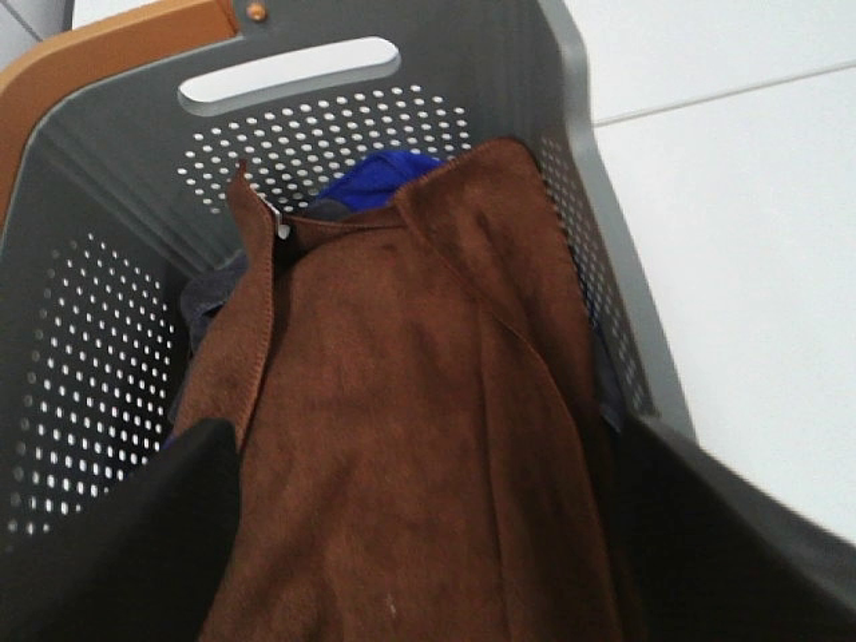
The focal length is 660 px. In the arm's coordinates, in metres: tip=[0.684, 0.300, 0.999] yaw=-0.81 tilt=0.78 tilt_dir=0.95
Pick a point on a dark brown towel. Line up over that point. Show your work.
Dark brown towel: at (401, 443)
Where the gripper would land: (486, 523)
Offset right in the picture ≈ -0.034 m
Offset up in the picture ≈ 0.031 m
Picture right, in the arm's axes = (cos(yaw), sin(yaw)) = (cos(-0.81), sin(-0.81)) = (0.689, -0.724)
Picture up, in the arm's axes = (-sin(yaw), cos(yaw)) = (0.724, 0.689)
Move = offset right × picture right + offset up × picture up = -0.034 × (0.689, -0.724) + 0.031 × (0.724, 0.689) = (-0.001, 0.046) m
Goal = tip + move = (0.684, 0.300) + (-0.001, 0.046) = (0.683, 0.346) m
Length of the move = √((-0.001)² + 0.046²) = 0.046 m
Lined up before moving (within 0.02 m)? 0.046 ≥ 0.02, so no
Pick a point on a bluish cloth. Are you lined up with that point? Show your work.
Bluish cloth: at (375, 181)
Where the gripper would land: (486, 523)
Offset right in the picture ≈ -0.068 m
Offset up in the picture ≈ 0.206 m
Picture right, in the arm's axes = (cos(yaw), sin(yaw)) = (cos(-0.81), sin(-0.81)) = (0.689, -0.724)
Picture up, in the arm's axes = (-sin(yaw), cos(yaw)) = (0.724, 0.689)
Move = offset right × picture right + offset up × picture up = -0.068 × (0.689, -0.724) + 0.206 × (0.724, 0.689) = (0.102, 0.191) m
Goal = tip + move = (0.684, 0.300) + (0.102, 0.191) = (0.786, 0.491) m
Length of the move = √(0.102² + 0.191²) = 0.217 m
Lined up (within 0.02 m)? 0.217 ≥ 0.02, so no
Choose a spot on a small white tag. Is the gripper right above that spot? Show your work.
Small white tag: at (284, 228)
Where the gripper would land: (486, 523)
Offset right in the picture ≈ -0.109 m
Offset up in the picture ≈ 0.156 m
Picture right, in the arm's axes = (cos(yaw), sin(yaw)) = (cos(-0.81), sin(-0.81)) = (0.689, -0.724)
Picture up, in the arm's axes = (-sin(yaw), cos(yaw)) = (0.724, 0.689)
Move = offset right × picture right + offset up × picture up = -0.109 × (0.689, -0.724) + 0.156 × (0.724, 0.689) = (0.038, 0.186) m
Goal = tip + move = (0.684, 0.300) + (0.038, 0.186) = (0.722, 0.486) m
Length of the move = √(0.038² + 0.186²) = 0.190 m
Lined up (within 0.02 m)? 0.190 ≥ 0.02, so no
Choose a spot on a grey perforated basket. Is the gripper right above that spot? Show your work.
Grey perforated basket: at (107, 348)
Where the gripper would land: (486, 523)
Offset right in the picture ≈ -0.199 m
Offset up in the picture ≈ 0.091 m
Picture right, in the arm's axes = (cos(yaw), sin(yaw)) = (cos(-0.81), sin(-0.81)) = (0.689, -0.724)
Picture up, in the arm's axes = (-sin(yaw), cos(yaw)) = (0.724, 0.689)
Move = offset right × picture right + offset up × picture up = -0.199 × (0.689, -0.724) + 0.091 × (0.724, 0.689) = (-0.071, 0.207) m
Goal = tip + move = (0.684, 0.300) + (-0.071, 0.207) = (0.613, 0.507) m
Length of the move = √((-0.071)² + 0.207²) = 0.219 m
Lined up (within 0.02 m)? 0.219 ≥ 0.02, so no
